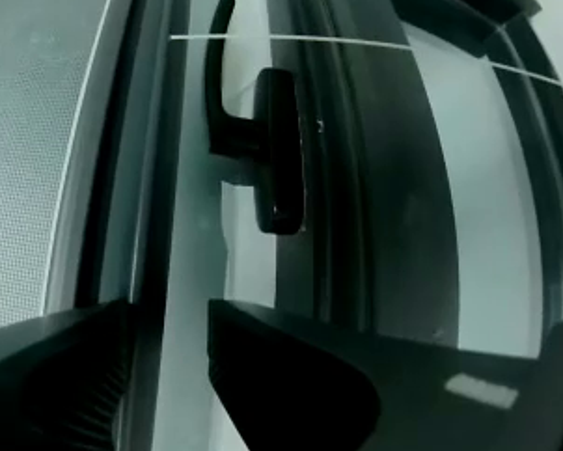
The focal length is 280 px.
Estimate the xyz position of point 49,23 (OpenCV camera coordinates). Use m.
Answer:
(-0.212, -0.199, 0.164)

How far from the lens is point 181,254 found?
7.59 inches

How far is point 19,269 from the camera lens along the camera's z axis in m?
0.144

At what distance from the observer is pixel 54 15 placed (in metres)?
0.167

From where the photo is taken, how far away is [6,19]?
139 mm

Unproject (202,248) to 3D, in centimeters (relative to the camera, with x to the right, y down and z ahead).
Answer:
(-5.5, 1.8, 20.1)

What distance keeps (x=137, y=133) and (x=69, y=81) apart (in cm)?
16.7

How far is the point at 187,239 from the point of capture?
7.71 inches

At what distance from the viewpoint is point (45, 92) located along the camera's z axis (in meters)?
0.161

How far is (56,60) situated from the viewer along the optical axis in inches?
6.58

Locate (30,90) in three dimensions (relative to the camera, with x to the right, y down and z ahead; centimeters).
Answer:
(-20.5, -11.2, 15.4)

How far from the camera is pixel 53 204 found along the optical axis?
16.0cm

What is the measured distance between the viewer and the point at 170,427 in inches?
6.97
